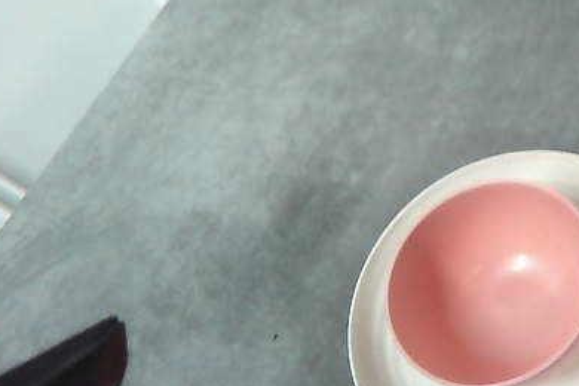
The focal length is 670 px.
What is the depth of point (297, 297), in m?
0.496
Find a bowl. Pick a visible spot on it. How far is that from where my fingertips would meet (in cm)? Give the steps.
Where the fingertips would meet: pixel (376, 336), depth ≈ 12.3 cm
Bowl: pixel (496, 273), depth ≈ 41.3 cm
Ahead = object depth − fingertip depth = 41.3 − 12.3 = 29.0 cm
Right of the fingertips ≈ 7.6 cm
Down from the fingertips ≈ 3.1 cm
Total distance = √(ahead² + right² + down²) = √(29.0² + 7.6² + 3.1²) = 30.1 cm
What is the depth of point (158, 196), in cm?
66.6
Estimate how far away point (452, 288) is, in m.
0.411
